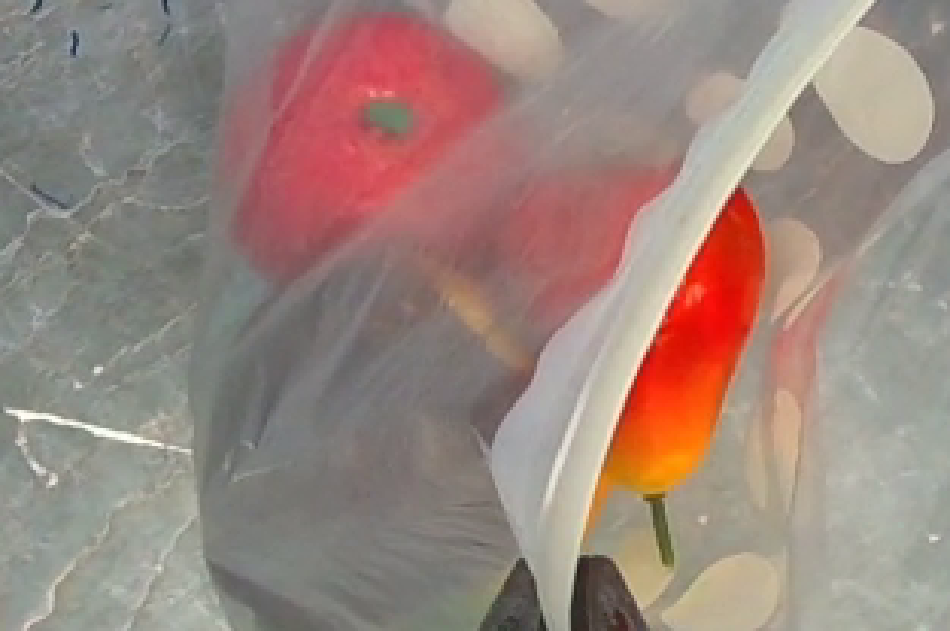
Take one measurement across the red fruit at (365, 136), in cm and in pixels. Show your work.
Real size ≈ 8.0 cm
Edge pixels: (222, 172), (500, 104)
Apparent size = √((500 − 222)² + (172 − 104)²) = 286 px
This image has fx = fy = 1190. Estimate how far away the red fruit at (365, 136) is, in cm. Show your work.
Depth = focal length × real size ÷ apparent size = 1190 × 8.0 ÷ 286 = 33.3 cm
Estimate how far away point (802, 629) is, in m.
0.375
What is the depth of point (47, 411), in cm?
33.5
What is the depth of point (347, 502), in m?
0.322
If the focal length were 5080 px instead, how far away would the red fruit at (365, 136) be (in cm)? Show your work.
Depth = focal length × real size ÷ apparent size = 5080 × 8.0 ÷ 286 = 142.1 cm
